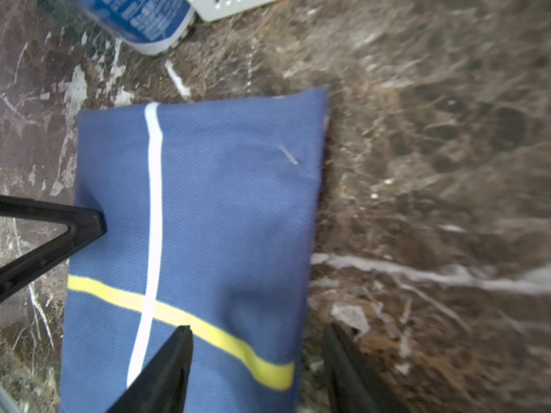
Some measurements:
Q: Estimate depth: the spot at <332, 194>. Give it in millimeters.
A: Depth: 103 millimeters.
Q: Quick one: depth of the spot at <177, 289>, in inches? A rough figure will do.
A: 5 inches or so.
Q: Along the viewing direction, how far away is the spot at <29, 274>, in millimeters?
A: It's 97 millimeters away.
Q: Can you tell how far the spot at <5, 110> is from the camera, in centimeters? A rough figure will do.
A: About 22 centimeters from the camera.
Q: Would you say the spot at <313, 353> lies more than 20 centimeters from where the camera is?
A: No
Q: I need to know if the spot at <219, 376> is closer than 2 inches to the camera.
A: No
